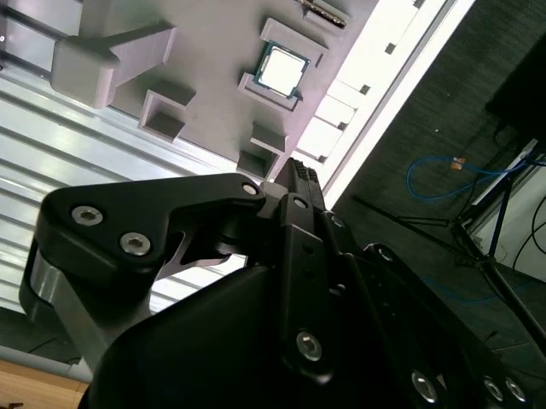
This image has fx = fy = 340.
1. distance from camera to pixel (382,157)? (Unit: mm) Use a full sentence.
From the lens, pixel (382,157) is about 1260 millimeters away.
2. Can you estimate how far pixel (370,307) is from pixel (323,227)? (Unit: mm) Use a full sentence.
Measured point to point, pixel (323,227) and pixel (370,307) are 44 millimeters apart.
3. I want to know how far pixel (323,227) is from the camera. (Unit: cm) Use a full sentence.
In this image, the depth of pixel (323,227) is roughly 12.3 centimeters.
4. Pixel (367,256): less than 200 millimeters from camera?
yes
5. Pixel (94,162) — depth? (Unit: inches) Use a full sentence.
The depth of pixel (94,162) is 14.3 inches.
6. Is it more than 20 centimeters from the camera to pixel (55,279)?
no
